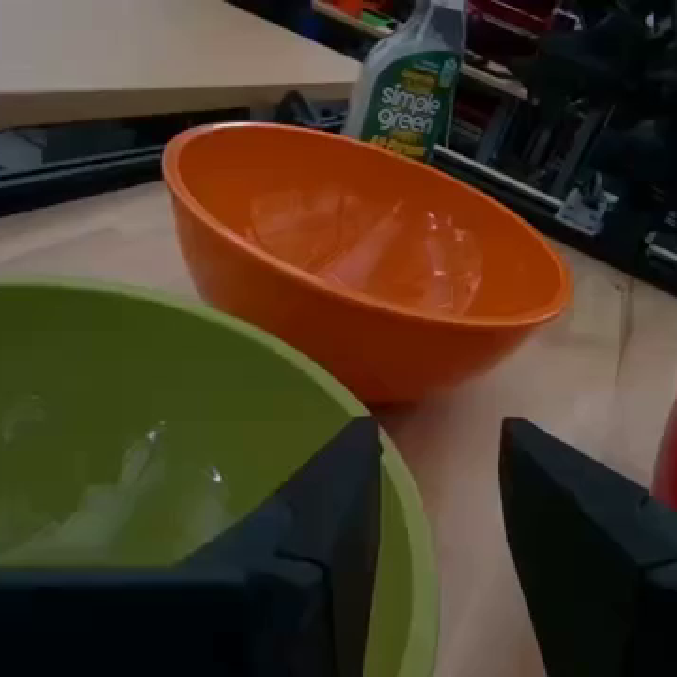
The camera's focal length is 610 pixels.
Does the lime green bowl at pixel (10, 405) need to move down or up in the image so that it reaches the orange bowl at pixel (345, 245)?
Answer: up
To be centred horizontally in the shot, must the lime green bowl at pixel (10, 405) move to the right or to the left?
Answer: right
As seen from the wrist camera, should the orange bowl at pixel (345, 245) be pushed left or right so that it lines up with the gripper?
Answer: right
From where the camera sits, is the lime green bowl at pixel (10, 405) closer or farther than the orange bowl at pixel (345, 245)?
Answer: closer
